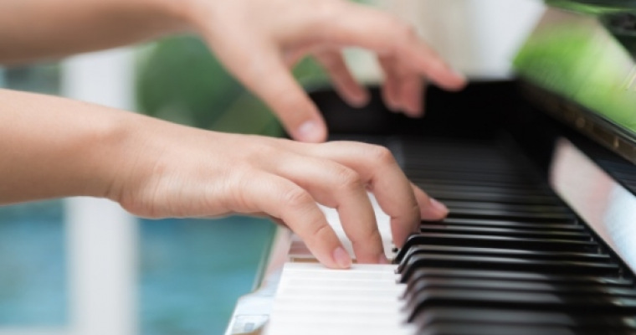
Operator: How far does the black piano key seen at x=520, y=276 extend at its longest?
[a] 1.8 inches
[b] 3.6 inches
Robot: b
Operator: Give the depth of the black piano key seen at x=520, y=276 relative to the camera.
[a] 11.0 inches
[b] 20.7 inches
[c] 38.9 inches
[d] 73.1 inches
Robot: b
